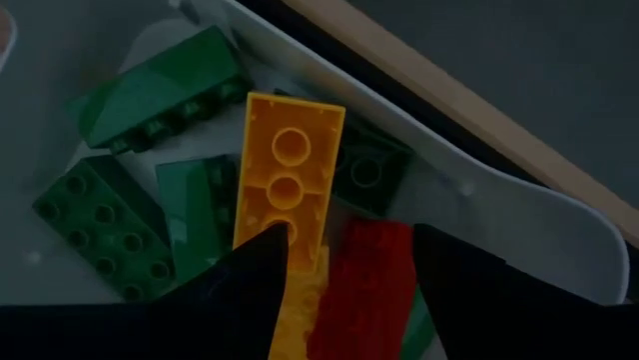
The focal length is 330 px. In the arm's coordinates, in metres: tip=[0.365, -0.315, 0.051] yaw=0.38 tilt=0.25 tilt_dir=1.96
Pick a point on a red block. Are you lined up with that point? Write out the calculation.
Red block: pixel (374, 270)
Where the gripper would land: (347, 215)
Error right in the picture ≈ 0.010 m
Error up in the picture ≈ -0.019 m
Picture right, in the arm's axes = (cos(yaw), sin(yaw)) = (cos(0.38), sin(0.38)) = (0.929, 0.371)
Picture up, in the arm's axes = (-sin(yaw), cos(yaw)) = (-0.371, 0.929)
Move = error right * picture right + error up * picture up = 0.010 * (0.929, 0.371) + (-0.019) * (-0.371, 0.929) = (0.016, -0.014) m
Target = tip + move = (0.365, -0.315) + (0.016, -0.014) = (0.381, -0.329) m
Length of the move = sqrt(0.016^2 + (-0.014)^2) = 0.021 m
Lined up (within 0.02 m)? 0.021 >= 0.02, so no
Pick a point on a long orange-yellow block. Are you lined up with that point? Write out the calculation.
Long orange-yellow block: pixel (285, 164)
Where the gripper would land: (347, 215)
Error right in the picture ≈ -0.024 m
Error up in the picture ≈ 0.024 m
Picture right, in the arm's axes = (cos(yaw), sin(yaw)) = (cos(0.38), sin(0.38)) = (0.929, 0.371)
Picture up, in the arm's axes = (-sin(yaw), cos(yaw)) = (-0.371, 0.929)
Move = error right * picture right + error up * picture up = -0.024 * (0.929, 0.371) + 0.024 * (-0.371, 0.929) = (-0.031, 0.013) m
Target = tip + move = (0.365, -0.315) + (-0.031, 0.013) = (0.334, -0.302) m
Length of the move = sqrt((-0.031)^2 + 0.013^2) = 0.034 m
Lined up (within 0.02 m)? 0.034 >= 0.02, so no
